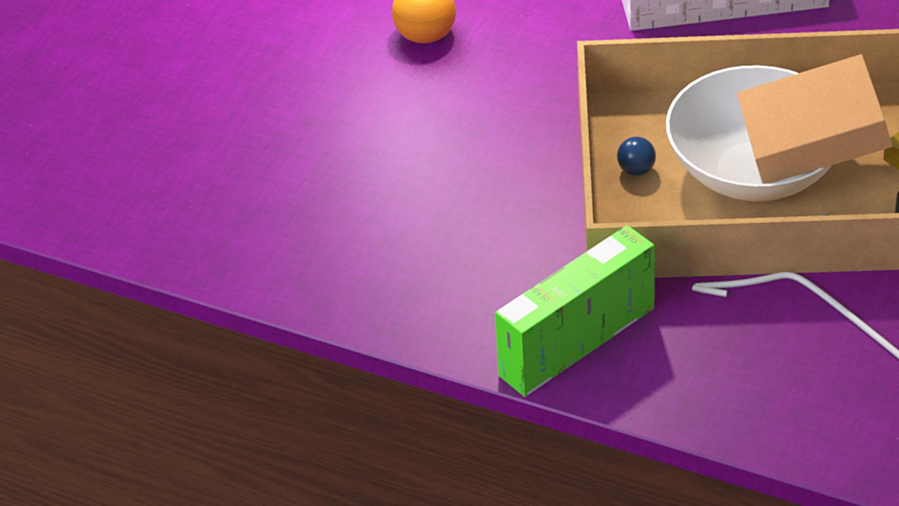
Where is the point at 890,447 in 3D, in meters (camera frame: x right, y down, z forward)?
(0.428, 0.189, 2.298)

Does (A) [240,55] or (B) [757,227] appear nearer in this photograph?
(B) [757,227]

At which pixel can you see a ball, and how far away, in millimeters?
(636, 156), 2556 millimeters

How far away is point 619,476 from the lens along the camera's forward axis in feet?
10.585

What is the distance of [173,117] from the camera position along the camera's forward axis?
2702 mm

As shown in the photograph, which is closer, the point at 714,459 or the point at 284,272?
the point at 714,459

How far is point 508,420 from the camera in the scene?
10.854 ft

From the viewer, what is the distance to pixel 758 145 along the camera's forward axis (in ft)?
8.145

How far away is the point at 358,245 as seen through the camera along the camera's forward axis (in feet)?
8.323

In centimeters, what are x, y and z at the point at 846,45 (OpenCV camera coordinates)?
(44.2, -23.1, 263.5)

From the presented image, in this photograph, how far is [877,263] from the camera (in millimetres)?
2462

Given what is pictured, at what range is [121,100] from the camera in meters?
2.728

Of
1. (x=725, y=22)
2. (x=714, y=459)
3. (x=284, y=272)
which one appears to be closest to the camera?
(x=714, y=459)

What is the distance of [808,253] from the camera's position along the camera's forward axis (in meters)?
2.452

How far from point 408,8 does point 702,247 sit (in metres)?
0.499

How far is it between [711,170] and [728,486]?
2.466ft

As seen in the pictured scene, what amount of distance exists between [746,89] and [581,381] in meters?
0.399

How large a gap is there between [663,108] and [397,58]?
1.054 ft
